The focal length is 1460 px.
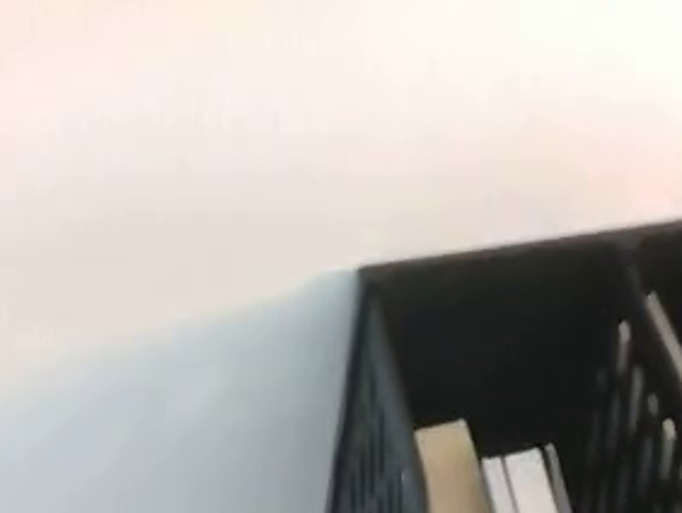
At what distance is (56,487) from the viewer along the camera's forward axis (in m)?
0.521

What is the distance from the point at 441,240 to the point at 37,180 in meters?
0.138

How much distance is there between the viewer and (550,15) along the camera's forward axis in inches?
16.56

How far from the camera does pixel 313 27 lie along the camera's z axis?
400 mm

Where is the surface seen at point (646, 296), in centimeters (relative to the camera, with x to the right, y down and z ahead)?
(10.0, 1.3, 48.1)

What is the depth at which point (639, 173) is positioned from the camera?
19.00 inches

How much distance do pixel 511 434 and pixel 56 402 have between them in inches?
6.64

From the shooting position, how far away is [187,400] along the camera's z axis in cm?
50.5

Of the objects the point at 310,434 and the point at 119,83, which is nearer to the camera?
the point at 119,83

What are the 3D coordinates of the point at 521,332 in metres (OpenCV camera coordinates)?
(0.062, 0.026, 0.507)

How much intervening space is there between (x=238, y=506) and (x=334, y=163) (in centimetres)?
18.0

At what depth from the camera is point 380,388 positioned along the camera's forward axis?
0.456 m

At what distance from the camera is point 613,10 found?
42.6cm

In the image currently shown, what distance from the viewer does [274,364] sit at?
50.4cm

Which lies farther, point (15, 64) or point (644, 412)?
point (644, 412)

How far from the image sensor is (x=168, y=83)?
40.0 centimetres

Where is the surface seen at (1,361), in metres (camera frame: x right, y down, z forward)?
(-0.109, 0.034, 0.464)

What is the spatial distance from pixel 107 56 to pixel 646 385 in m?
0.206

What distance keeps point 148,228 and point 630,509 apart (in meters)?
0.188

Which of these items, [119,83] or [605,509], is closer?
[119,83]

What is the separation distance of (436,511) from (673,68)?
0.499 feet
